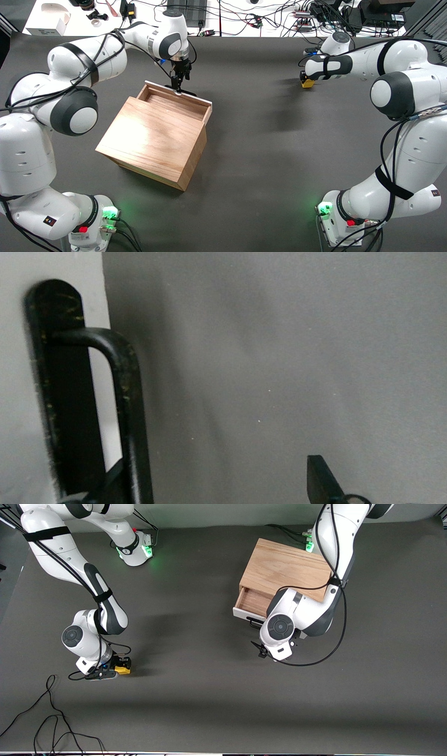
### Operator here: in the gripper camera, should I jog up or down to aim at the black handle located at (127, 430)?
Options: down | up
up

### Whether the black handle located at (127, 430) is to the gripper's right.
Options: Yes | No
No

